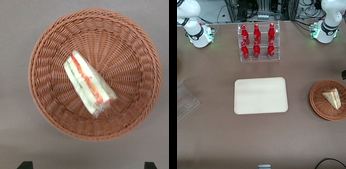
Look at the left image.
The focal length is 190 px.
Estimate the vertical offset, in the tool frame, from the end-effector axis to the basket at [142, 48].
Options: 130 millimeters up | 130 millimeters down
130 millimeters up
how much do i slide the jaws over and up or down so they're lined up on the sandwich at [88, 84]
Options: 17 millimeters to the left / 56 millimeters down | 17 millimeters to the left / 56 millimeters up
17 millimeters to the left / 56 millimeters up
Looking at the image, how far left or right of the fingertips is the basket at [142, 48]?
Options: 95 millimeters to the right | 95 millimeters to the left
95 millimeters to the right
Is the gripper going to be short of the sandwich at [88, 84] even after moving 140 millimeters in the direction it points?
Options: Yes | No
Yes
